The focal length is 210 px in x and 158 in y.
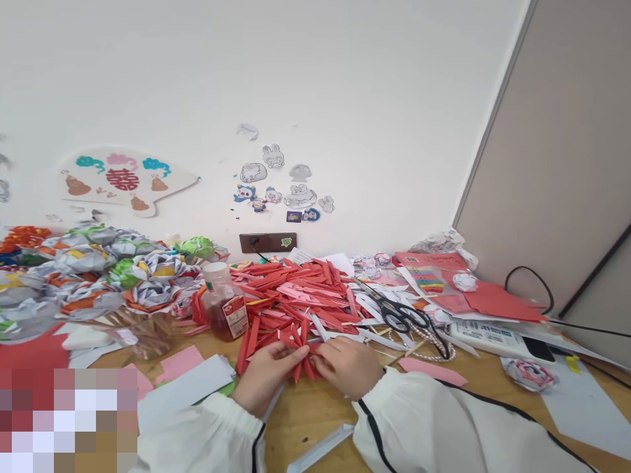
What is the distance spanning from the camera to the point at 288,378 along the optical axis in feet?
1.065

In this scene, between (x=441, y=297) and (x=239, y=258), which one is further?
(x=239, y=258)

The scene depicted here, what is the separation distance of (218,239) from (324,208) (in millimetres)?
340

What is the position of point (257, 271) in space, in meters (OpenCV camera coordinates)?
(-0.161, 0.129, 0.584)

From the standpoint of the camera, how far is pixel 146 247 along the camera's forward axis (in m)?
0.306

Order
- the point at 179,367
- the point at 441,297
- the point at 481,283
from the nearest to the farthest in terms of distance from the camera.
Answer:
1. the point at 179,367
2. the point at 441,297
3. the point at 481,283

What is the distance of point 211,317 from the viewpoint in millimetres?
392

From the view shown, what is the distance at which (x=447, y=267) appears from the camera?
62.8cm

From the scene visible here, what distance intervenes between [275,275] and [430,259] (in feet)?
1.564

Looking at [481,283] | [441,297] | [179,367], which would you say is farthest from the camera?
[481,283]

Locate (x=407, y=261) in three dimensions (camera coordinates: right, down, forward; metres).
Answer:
(0.274, 0.096, 0.621)

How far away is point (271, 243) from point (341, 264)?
229mm

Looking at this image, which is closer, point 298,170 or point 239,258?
point 298,170

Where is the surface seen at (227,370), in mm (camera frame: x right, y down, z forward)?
(-138, 277, 331)

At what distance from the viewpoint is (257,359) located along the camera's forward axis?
0.301m

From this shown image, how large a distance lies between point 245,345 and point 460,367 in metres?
0.371

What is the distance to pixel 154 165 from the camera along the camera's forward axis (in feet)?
1.680

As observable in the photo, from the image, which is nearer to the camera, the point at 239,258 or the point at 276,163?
the point at 276,163

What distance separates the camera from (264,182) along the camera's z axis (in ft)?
1.853

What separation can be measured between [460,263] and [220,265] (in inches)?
26.92

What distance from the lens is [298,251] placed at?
64.9 cm

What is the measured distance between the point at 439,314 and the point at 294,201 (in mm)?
493

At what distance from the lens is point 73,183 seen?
50.4 cm
